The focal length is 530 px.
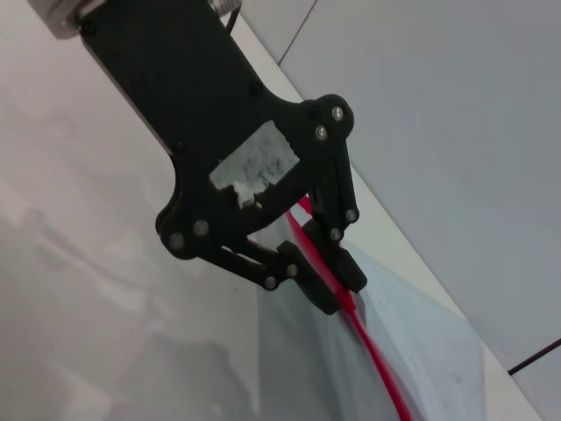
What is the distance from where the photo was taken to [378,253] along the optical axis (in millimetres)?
453

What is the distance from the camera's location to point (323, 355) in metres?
0.345

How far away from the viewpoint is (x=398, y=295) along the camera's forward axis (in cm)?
42.8

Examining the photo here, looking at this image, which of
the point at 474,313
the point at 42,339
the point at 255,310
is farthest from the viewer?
the point at 474,313

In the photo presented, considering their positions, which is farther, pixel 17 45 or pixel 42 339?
pixel 17 45

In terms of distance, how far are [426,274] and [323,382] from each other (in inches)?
7.00

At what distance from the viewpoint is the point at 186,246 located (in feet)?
0.540

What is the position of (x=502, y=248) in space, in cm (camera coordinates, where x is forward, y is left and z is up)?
(41.9, -16.9, -2.9)

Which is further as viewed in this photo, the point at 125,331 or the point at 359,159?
the point at 359,159

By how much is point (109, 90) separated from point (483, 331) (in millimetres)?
356

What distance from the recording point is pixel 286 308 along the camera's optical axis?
355 mm

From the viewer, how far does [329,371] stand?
33.8cm

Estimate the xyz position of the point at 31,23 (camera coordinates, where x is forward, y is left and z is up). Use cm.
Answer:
(41.4, 19.7, 14.6)

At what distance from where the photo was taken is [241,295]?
0.343 m

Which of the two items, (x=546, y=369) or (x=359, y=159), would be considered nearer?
(x=546, y=369)

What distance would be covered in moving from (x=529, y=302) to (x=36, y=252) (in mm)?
345

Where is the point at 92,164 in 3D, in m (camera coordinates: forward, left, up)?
(0.352, 0.128, 0.031)

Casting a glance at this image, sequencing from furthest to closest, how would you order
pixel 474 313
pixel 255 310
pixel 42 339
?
pixel 474 313
pixel 255 310
pixel 42 339

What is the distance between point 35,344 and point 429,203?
33.0 centimetres

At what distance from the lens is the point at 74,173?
0.339 meters

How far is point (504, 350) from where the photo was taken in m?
0.430

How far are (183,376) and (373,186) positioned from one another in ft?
0.947

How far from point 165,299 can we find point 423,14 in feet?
1.021
